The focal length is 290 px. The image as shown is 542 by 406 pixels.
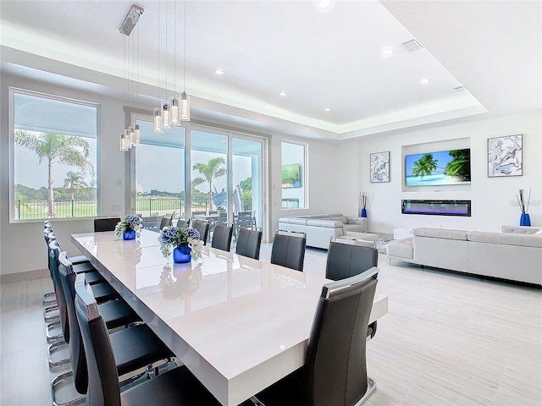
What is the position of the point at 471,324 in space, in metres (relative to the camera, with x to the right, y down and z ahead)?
(1.88, 1.14, 2.69)

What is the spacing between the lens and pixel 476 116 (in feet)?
20.0

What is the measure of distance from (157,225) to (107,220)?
131cm

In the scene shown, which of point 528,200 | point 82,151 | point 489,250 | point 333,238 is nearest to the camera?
point 333,238

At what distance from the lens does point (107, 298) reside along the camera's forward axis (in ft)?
7.43

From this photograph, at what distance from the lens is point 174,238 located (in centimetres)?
210

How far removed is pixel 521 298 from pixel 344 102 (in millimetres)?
4574

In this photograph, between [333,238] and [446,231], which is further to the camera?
[446,231]

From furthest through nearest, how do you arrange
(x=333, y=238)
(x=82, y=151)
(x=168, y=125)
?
(x=82, y=151), (x=168, y=125), (x=333, y=238)

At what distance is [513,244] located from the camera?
3.64 m

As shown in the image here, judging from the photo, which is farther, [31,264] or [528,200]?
[528,200]

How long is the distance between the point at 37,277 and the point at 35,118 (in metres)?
2.34

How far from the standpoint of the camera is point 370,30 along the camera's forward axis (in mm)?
3441

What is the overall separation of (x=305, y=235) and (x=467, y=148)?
658cm

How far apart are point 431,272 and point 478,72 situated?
9.55 feet

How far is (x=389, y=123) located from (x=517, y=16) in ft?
16.0

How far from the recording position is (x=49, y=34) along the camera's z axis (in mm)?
3645

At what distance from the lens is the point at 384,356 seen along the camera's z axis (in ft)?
7.18

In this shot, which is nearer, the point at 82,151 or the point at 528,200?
the point at 82,151

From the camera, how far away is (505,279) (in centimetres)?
396

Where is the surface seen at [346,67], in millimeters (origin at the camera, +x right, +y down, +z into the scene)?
(1180, -2115, 4457)

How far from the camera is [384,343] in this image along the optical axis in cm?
237

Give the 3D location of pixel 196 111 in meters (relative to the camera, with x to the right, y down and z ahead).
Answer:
(-1.41, -1.74, 5.43)
